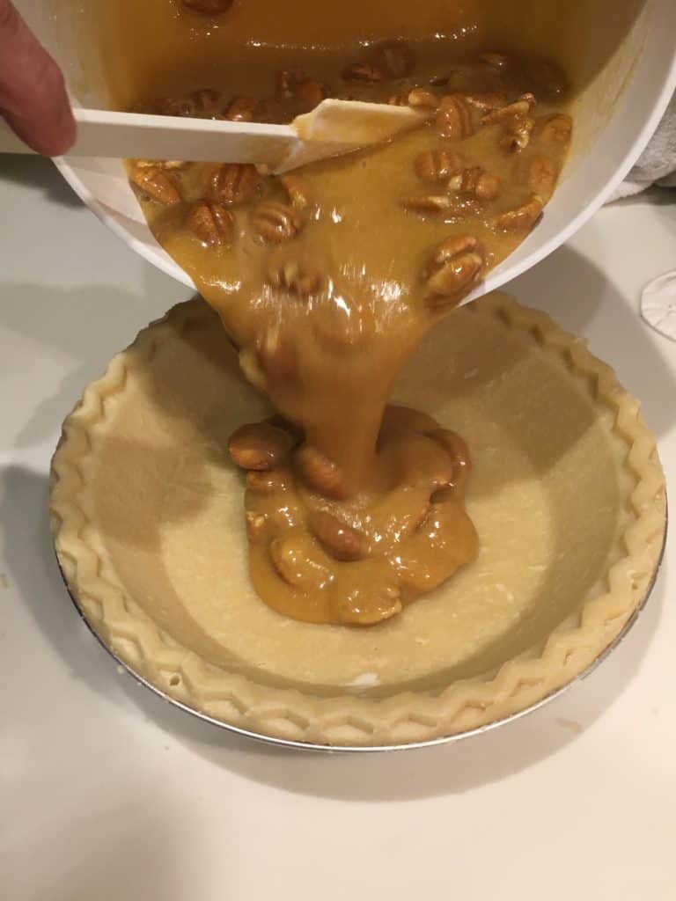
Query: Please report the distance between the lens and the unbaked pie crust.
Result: 0.560 m.
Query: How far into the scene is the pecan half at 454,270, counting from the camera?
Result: 0.477 m.
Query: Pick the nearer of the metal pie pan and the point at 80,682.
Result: The metal pie pan.
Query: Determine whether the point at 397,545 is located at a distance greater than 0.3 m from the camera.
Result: Yep.
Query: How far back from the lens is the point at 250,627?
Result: 0.564 m.
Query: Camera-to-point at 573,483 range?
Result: 0.592 m.
